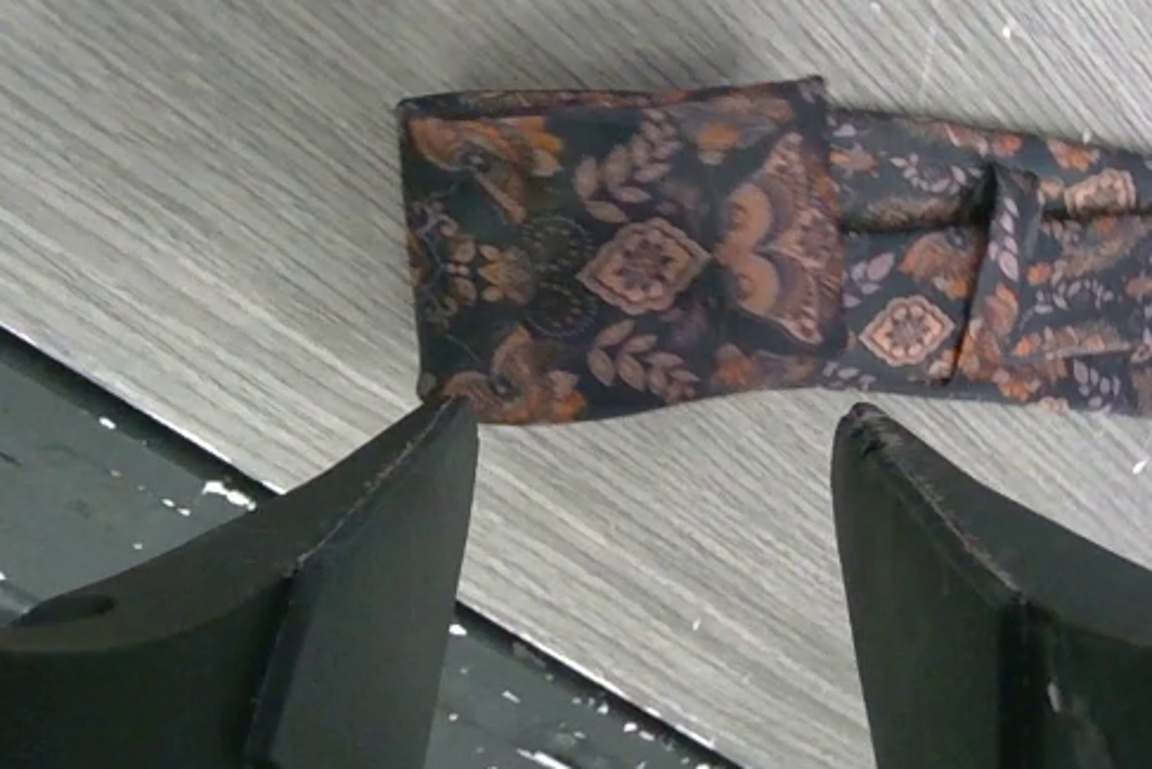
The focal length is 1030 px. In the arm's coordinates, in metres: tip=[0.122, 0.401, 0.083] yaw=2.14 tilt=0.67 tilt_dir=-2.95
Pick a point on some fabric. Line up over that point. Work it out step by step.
Fabric: pixel (682, 247)
Where the gripper would land: (613, 380)
Offset right in the picture ~ 0.013 m
Offset up in the picture ~ 0.022 m
Picture right, in the arm's axes = (cos(yaw), sin(yaw)) = (cos(2.14), sin(2.14)) = (-0.539, 0.842)
Picture up, in the arm's axes = (-sin(yaw), cos(yaw)) = (-0.842, -0.539)
Move = offset right * picture right + offset up * picture up = 0.013 * (-0.539, 0.842) + 0.022 * (-0.842, -0.539) = (-0.026, -0.001) m
Goal = tip + move = (0.122, 0.401) + (-0.026, -0.001) = (0.096, 0.400) m
Distance to move = sqrt((-0.026)**2 + (-0.001)**2) = 0.026 m
Already lined up (within 0.02 m)? 0.026 >= 0.02, so no
